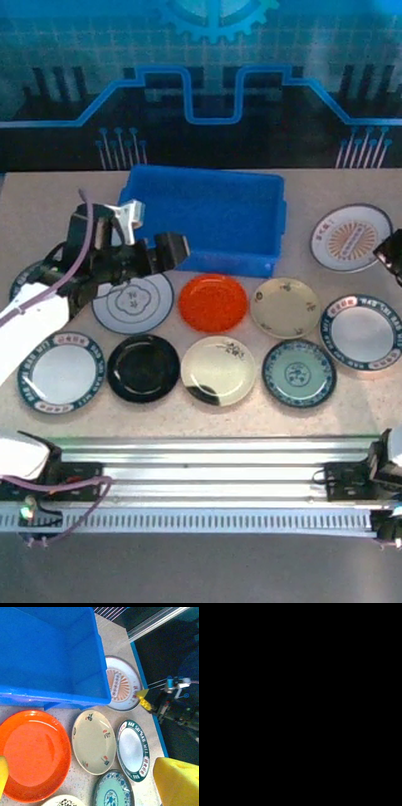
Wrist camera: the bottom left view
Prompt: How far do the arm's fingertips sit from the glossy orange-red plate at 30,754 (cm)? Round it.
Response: 21

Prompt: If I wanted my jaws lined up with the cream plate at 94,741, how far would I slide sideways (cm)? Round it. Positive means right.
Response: 3

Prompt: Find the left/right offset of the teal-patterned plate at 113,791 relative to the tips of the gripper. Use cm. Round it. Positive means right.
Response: 8

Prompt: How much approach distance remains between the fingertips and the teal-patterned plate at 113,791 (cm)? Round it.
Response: 19

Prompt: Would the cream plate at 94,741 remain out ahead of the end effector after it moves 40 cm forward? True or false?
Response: false

